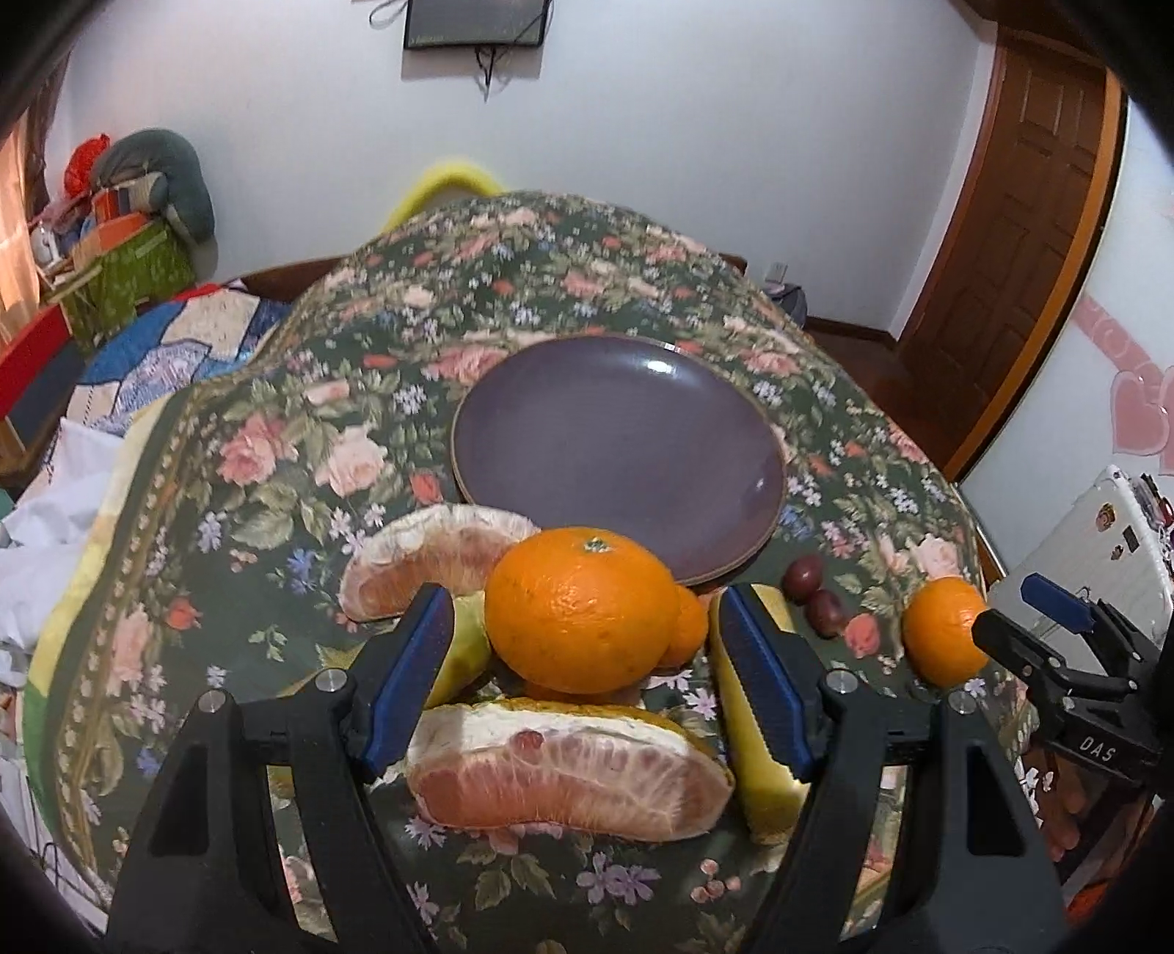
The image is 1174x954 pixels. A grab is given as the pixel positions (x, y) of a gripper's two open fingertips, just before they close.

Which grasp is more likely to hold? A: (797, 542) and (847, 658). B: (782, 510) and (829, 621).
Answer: A

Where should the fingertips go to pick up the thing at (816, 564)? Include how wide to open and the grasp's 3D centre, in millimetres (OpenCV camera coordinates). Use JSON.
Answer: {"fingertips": [[779, 553], [847, 649]], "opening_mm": 64, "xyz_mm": [114, 64, 203]}

